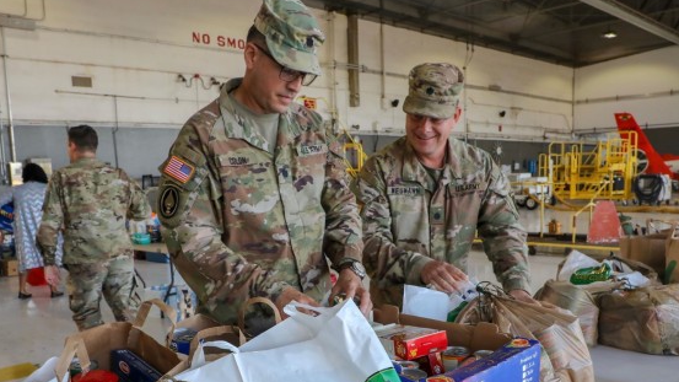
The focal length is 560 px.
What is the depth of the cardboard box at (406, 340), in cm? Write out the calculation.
Opposite edges: (377, 335), (448, 344)
Real size ≈ 14.6 cm
Apparent size = √((448 − 377)² + (344 − 335)²) = 72 px
Depth = focal length × real size ÷ apparent size = 560 × 14.6 ÷ 72 = 113.6 cm
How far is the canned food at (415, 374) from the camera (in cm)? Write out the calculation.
Opposite edges: (401, 372), (427, 376)
Real size ≈ 4.6 cm
Apparent size = √((427 − 401)² + (376 − 372)²) = 26 px
Depth = focal length × real size ÷ apparent size = 560 × 4.6 ÷ 26 = 99.1 cm
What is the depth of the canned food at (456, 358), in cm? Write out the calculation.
Opposite edges: (442, 356), (470, 356)
Real size ≈ 5.5 cm
Apparent size = 470 − 442 = 28 px
Depth = focal length × real size ÷ apparent size = 560 × 5.5 ÷ 28 = 110.0 cm
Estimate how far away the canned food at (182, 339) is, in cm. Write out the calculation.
Opposite edges: (186, 327), (179, 353)
Real size ≈ 5.7 cm
Apparent size = √((186 − 179)² + (353 − 327)²) = 27 px
Depth = focal length × real size ÷ apparent size = 560 × 5.7 ÷ 27 = 118.2 cm
